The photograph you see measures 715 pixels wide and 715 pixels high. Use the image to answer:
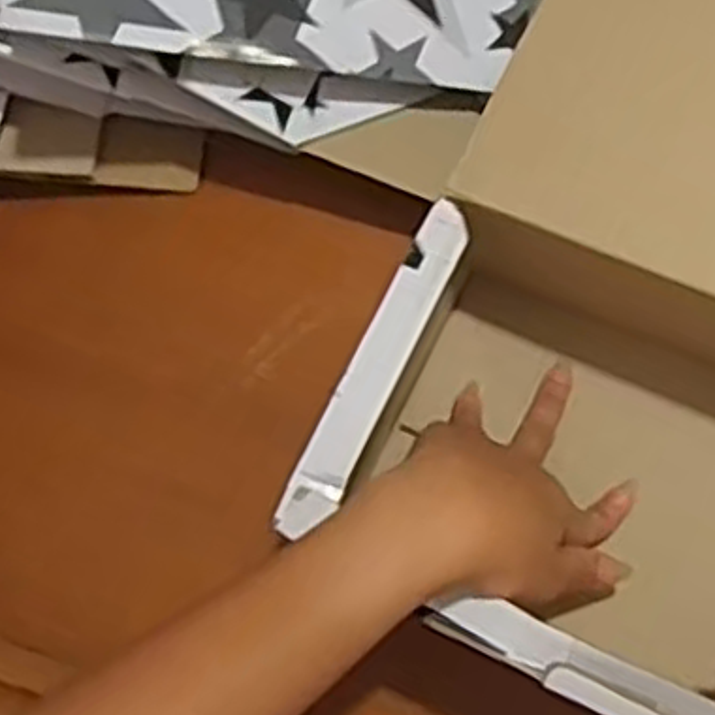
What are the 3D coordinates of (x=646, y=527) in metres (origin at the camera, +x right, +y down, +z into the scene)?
(0.130, 0.076, 0.507)

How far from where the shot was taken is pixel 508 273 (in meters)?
0.54

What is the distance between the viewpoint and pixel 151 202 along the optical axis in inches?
23.66

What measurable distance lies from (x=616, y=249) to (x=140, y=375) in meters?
0.25

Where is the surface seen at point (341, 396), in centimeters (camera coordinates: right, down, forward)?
(-0.5, 1.4, 44.8)

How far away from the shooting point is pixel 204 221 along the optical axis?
59.4 centimetres

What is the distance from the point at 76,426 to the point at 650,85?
317 mm

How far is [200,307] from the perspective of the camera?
58.1 cm

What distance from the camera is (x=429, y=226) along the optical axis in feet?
1.50

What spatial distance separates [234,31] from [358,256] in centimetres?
12.7

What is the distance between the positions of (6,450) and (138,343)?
0.251 ft

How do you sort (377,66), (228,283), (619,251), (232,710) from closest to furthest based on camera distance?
(232,710)
(619,251)
(377,66)
(228,283)

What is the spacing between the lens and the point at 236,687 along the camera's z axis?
0.38 meters

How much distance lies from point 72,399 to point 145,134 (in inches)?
5.43

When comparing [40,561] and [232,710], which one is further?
[40,561]

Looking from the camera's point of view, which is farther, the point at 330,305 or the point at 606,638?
the point at 330,305

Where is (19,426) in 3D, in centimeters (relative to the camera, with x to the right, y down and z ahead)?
(-15.9, 2.9, 58.2)

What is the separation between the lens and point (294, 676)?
1.255 ft

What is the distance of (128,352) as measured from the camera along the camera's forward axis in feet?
1.91

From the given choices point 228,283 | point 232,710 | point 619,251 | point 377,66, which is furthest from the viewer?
point 228,283

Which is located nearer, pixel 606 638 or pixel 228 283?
pixel 606 638

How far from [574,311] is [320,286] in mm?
126

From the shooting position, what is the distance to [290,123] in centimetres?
52.8
